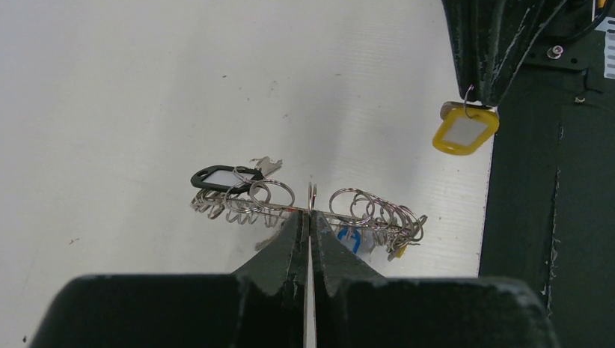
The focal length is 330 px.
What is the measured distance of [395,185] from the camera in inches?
12.67

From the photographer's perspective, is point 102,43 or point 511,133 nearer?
point 511,133

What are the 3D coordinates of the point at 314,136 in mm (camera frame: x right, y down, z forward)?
(8, -39, 342)

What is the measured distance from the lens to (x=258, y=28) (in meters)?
0.376

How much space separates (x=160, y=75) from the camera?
37.6 centimetres

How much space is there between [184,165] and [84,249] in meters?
0.139

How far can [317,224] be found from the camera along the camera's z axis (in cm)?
12.0

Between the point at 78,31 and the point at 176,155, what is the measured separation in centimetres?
21.4

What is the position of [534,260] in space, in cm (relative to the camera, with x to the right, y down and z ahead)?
(21.1, 8.0, 29.3)

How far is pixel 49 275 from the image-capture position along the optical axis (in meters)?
0.345

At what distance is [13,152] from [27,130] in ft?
0.096

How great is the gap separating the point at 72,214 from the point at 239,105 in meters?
0.219

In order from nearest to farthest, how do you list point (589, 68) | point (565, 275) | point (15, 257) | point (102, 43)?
point (565, 275) < point (589, 68) < point (15, 257) < point (102, 43)

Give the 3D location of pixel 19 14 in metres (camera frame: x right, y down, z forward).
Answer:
(-0.364, -0.202, 0.418)

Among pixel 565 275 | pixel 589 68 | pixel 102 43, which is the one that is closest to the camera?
pixel 565 275

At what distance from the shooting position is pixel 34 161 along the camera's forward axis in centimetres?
37.3

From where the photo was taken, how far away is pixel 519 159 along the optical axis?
314 millimetres

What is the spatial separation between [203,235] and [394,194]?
0.651 ft

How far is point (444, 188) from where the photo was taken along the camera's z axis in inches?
12.43

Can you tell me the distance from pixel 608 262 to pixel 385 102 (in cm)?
25.3

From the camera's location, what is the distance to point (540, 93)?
325mm

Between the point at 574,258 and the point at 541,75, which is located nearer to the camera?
the point at 574,258
